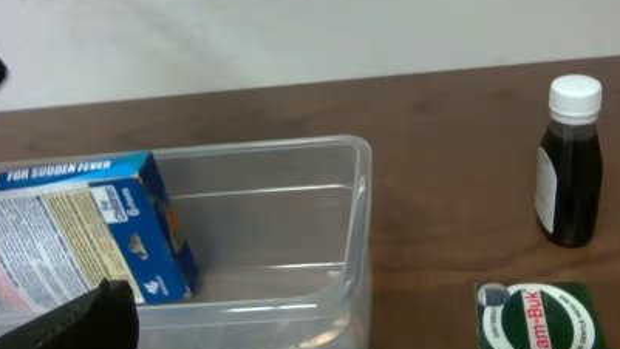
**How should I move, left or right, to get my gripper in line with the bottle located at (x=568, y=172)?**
right

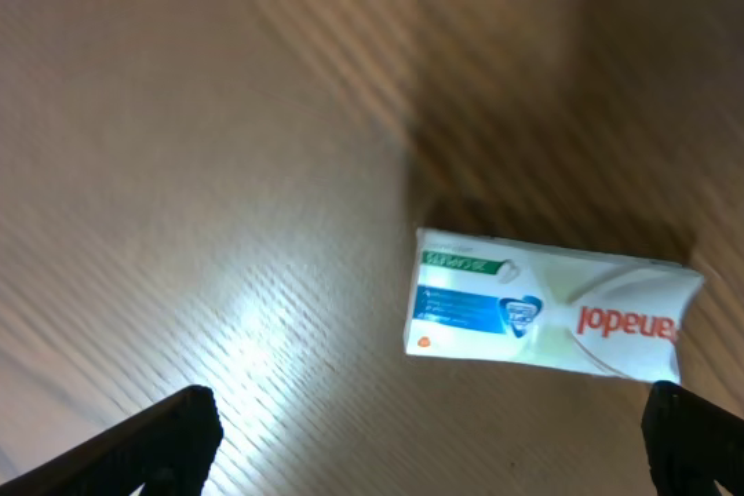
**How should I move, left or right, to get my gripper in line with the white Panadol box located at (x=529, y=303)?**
right

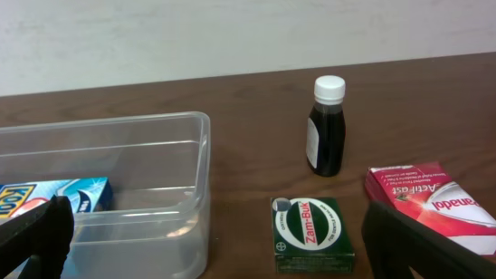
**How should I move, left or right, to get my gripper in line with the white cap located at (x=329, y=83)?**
right

